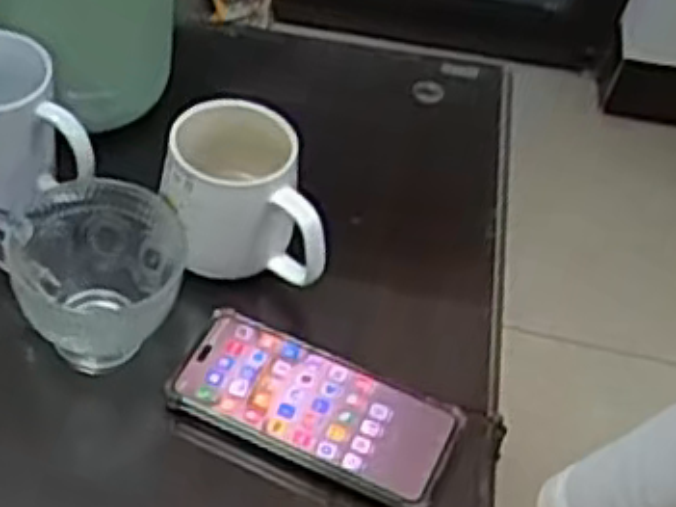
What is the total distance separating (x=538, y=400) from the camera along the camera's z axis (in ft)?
6.217

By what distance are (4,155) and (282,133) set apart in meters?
0.187

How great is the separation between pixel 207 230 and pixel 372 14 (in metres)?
1.796

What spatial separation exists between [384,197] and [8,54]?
46.6 centimetres

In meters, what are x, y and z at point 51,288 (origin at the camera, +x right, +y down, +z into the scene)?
(-0.185, 0.022, 0.718)

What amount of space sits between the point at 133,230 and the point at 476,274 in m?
0.653

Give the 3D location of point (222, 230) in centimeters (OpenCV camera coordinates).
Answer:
(-7.6, -1.5, 74.6)

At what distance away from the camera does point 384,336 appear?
1384 millimetres

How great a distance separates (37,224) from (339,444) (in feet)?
0.775

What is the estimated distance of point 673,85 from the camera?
2.218m

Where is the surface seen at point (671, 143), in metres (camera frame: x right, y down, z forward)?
(0.573, -0.190, 2.185)

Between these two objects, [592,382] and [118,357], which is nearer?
[118,357]

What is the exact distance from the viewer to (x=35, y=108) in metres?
0.736

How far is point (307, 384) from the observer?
0.705m

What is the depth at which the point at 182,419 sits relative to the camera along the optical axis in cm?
69.3

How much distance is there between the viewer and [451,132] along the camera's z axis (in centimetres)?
105.3

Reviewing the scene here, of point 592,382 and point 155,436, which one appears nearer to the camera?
point 155,436

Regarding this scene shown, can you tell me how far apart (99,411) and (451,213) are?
1.879 ft

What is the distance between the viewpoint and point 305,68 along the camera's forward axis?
3.085 ft

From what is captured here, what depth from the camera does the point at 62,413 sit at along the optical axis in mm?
698
